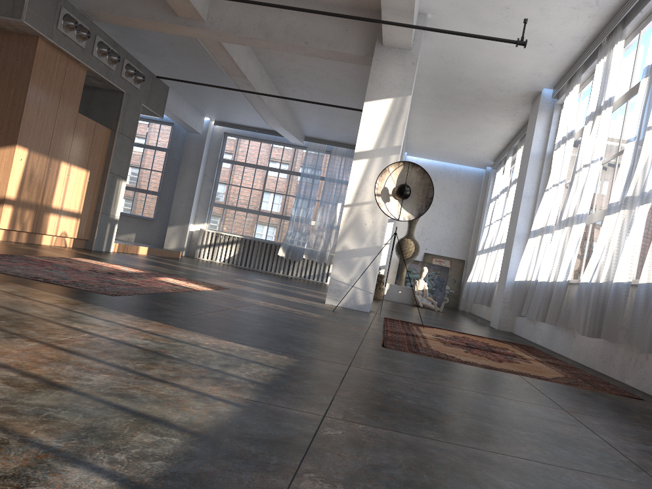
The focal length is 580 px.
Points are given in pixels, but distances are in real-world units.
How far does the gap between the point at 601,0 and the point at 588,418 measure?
17.8 feet

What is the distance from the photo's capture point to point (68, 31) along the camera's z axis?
8.16 meters

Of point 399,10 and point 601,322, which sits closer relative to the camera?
point 601,322

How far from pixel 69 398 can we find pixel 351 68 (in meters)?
9.40

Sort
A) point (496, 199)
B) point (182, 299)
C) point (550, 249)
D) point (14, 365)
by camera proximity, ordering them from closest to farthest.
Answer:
point (14, 365) → point (182, 299) → point (550, 249) → point (496, 199)

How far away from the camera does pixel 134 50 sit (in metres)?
11.8

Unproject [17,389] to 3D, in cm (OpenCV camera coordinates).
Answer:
(-83, 39, 159)

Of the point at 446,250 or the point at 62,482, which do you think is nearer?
the point at 62,482

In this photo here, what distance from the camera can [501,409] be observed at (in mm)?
2569

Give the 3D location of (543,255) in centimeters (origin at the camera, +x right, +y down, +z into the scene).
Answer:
(296, 14, 779)

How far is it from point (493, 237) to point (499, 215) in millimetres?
500

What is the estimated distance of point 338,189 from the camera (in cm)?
1644

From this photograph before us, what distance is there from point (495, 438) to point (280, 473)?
994 mm

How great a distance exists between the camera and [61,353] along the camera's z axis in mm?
2092

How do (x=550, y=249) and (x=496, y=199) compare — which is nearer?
(x=550, y=249)

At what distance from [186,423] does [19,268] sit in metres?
3.69

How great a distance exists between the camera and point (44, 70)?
26.3 ft

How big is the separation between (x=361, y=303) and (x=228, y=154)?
1066cm

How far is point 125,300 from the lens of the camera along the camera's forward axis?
3926 mm

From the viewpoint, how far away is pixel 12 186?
780 cm

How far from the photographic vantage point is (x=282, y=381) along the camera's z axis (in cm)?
231

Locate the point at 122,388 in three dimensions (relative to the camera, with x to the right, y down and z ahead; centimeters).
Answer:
(-62, 44, 178)

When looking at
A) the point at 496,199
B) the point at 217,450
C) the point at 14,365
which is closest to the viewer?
the point at 217,450
